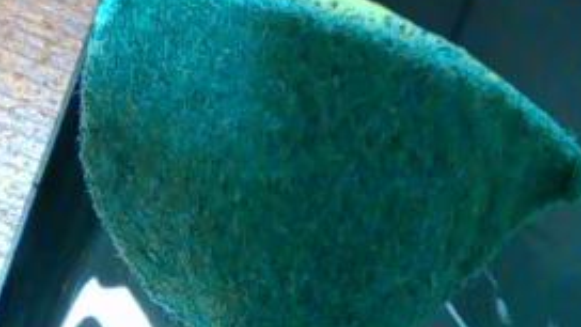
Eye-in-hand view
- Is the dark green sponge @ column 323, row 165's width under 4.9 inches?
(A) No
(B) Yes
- (B)
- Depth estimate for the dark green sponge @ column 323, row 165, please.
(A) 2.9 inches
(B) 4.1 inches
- (A)
